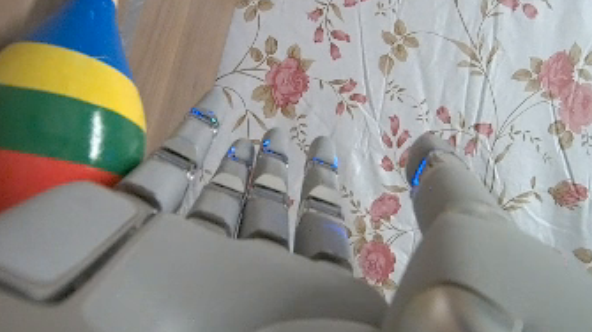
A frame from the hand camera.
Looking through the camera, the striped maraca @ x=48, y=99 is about 112 millimeters away.
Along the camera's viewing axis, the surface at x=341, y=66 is 512 millimeters out.
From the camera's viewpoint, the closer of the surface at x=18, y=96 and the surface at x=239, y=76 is the surface at x=18, y=96.
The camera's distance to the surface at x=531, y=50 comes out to 522 millimeters.
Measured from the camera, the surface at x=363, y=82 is 513 millimeters away.
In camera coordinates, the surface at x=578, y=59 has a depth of 524 millimeters.
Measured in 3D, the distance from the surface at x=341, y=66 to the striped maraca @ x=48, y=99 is 434 millimeters.
